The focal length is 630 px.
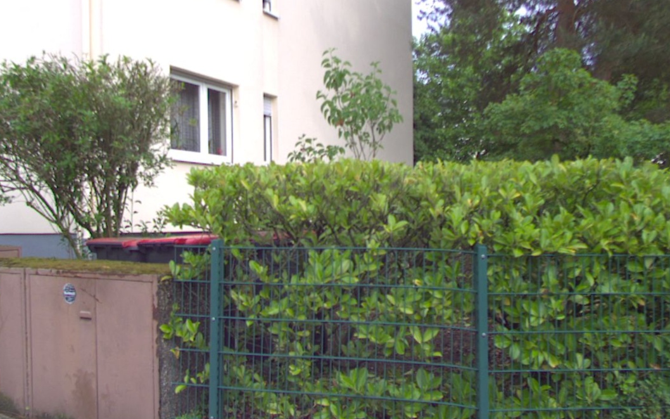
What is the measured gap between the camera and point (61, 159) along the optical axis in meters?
4.49

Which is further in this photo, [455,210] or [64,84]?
[64,84]

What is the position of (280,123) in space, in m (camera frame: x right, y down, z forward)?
(-1.04, -1.54, 11.71)

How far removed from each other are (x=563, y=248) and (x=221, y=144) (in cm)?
824

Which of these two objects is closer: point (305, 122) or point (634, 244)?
point (634, 244)

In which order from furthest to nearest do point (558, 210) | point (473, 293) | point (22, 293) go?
point (22, 293) → point (558, 210) → point (473, 293)

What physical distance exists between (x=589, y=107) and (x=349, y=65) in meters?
4.45

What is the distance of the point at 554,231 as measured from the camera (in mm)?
3480

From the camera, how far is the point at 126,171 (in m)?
5.53

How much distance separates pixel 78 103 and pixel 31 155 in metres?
0.73

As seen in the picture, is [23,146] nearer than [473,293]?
No

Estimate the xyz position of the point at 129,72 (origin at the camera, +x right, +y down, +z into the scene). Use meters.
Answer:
(-1.50, -0.97, 4.48)

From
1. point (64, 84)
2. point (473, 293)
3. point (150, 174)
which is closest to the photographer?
point (473, 293)

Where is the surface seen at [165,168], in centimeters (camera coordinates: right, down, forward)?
(-142, -33, 513)

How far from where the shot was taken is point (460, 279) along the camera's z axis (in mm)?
3482

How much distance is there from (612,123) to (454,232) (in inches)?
229

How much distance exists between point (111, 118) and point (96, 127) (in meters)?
0.13

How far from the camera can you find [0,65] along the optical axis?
4.40m

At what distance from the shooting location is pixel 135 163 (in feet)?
16.5

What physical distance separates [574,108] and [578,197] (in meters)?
5.02

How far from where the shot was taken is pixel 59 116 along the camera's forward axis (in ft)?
15.7

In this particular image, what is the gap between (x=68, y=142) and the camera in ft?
15.9

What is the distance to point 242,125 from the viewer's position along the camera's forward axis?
10.6 meters
